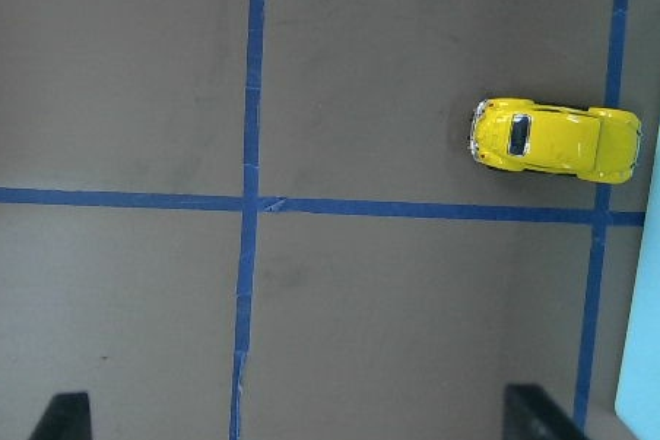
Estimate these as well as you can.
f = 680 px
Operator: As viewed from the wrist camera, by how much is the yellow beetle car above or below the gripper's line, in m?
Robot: 0.048 up
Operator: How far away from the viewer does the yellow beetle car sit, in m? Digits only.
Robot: 0.419
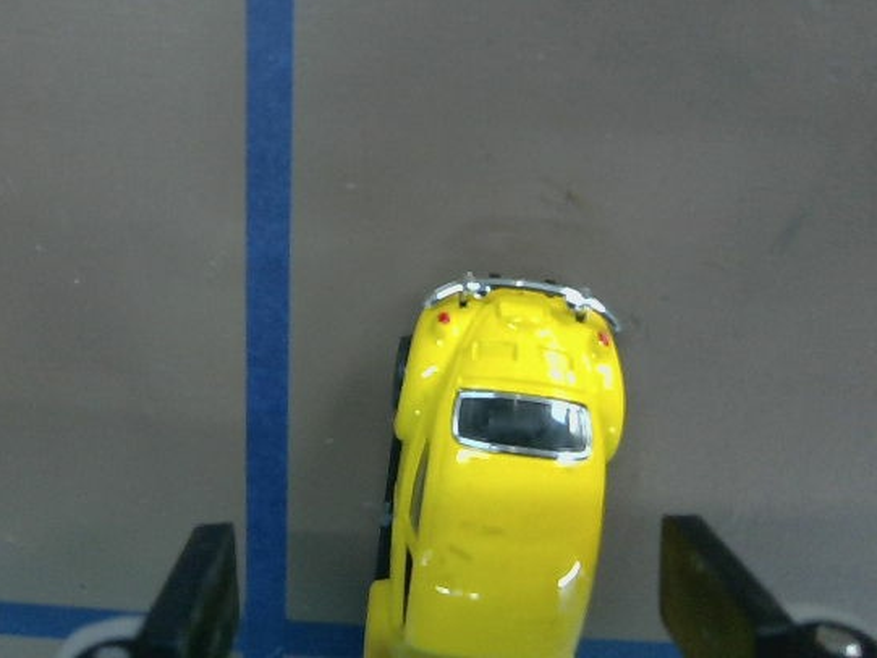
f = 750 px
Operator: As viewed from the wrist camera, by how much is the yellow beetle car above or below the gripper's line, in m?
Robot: 0.040 up
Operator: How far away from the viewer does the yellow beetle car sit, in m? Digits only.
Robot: 0.145
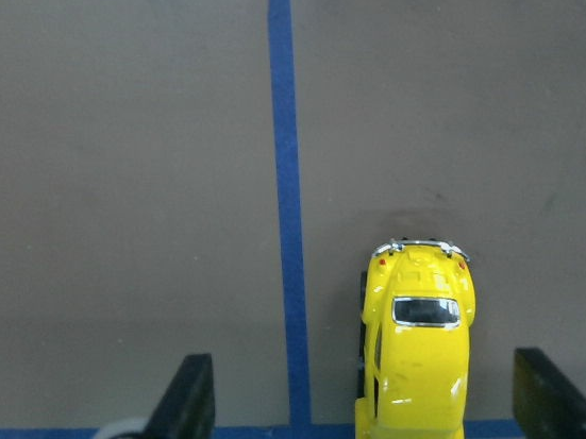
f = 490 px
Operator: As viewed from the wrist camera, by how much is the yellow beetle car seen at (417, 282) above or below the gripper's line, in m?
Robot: 0.016 up
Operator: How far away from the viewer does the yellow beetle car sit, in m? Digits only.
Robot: 0.198
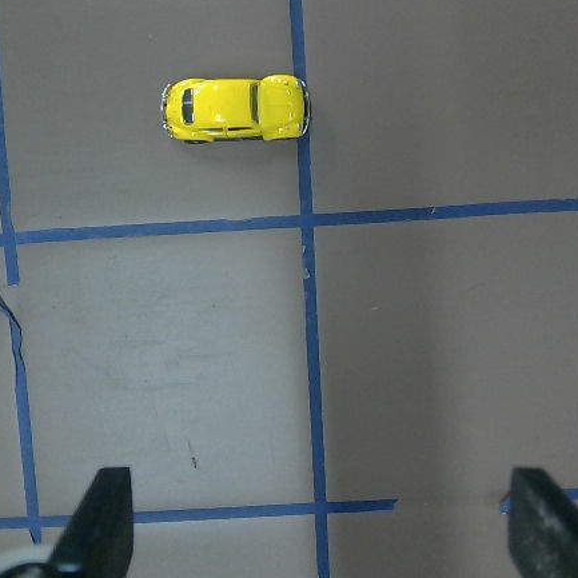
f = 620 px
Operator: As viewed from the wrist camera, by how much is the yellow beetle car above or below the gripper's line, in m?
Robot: 0.135 up
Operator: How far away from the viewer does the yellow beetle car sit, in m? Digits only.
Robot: 0.450
